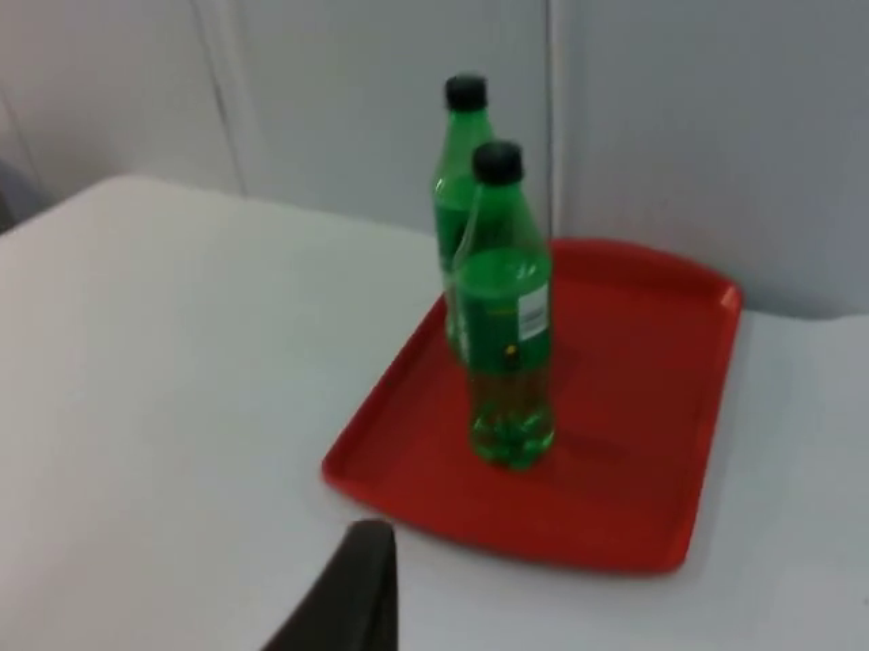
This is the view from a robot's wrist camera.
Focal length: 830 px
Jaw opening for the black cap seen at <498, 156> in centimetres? Approximately 2.9 cm.
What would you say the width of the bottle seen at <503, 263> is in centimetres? About 5.9 cm, judging by the image.
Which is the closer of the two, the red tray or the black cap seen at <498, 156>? That would be the black cap.
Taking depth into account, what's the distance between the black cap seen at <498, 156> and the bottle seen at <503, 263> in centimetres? Somewhere around 6.5 cm.
